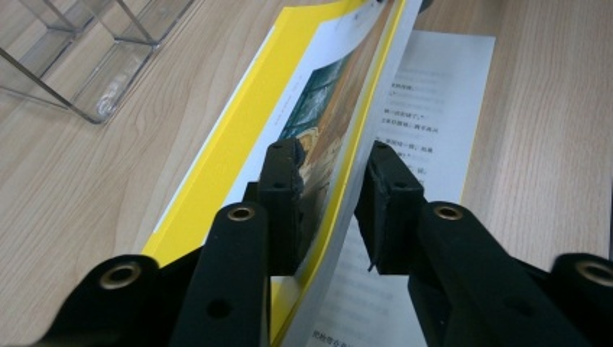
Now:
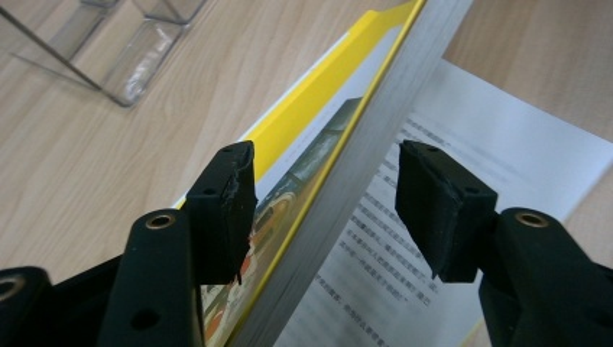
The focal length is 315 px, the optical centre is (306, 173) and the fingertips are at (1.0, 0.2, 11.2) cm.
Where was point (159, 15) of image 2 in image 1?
[130, 37]
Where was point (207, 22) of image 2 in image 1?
[177, 42]
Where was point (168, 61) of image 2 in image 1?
[139, 80]
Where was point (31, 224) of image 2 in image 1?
out of view
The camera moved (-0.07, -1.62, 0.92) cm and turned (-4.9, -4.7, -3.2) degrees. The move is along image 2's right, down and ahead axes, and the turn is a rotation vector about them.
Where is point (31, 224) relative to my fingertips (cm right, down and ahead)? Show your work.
In image 1: out of view, so can't triangulate
Depth by eye ≈ 21.4 cm
Right of the camera ≈ -18.9 cm
Down from the camera ≈ 3.5 cm
From the fingertips = (right, down, depth) - fingertips = (-18.9, 3.5, 21.4) - (1.0, 0.2, 11.2) = (-19.9, 3.3, 10.2) cm
Between the fingers? no
